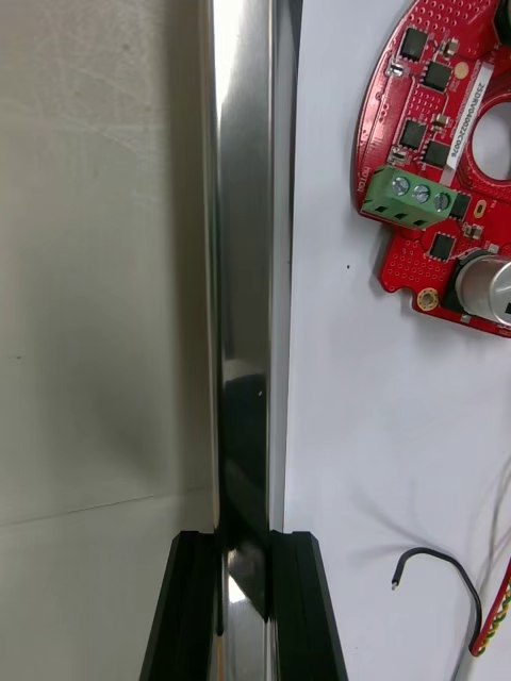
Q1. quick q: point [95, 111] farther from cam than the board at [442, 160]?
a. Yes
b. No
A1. b. No

